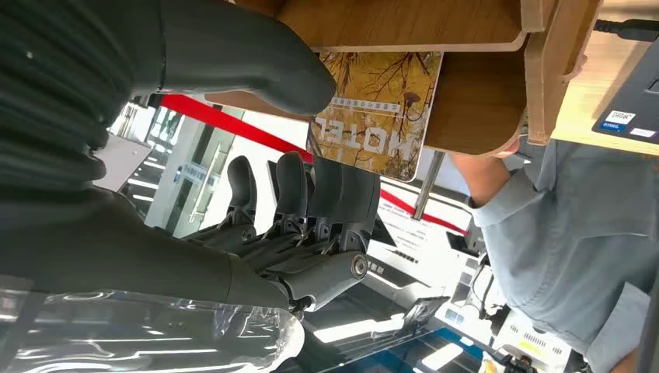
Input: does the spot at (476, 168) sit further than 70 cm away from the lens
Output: No.
